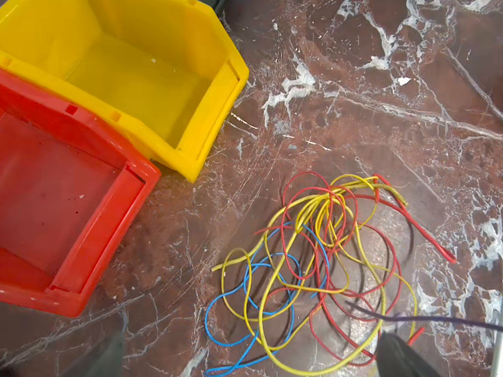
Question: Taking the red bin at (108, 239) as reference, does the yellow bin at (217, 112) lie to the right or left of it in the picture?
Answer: right

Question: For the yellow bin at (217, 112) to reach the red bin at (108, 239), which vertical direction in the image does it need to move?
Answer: down

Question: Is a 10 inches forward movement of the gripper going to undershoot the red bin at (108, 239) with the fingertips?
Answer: no

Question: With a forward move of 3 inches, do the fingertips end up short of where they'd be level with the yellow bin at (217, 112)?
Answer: yes

